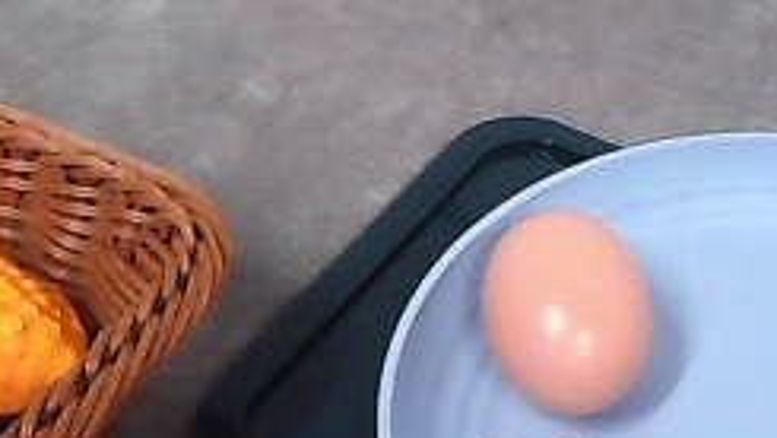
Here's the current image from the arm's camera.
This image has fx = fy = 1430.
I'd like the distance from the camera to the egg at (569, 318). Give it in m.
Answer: Its depth is about 0.348 m.
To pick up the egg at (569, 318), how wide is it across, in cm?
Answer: 4.2 cm, roughly.
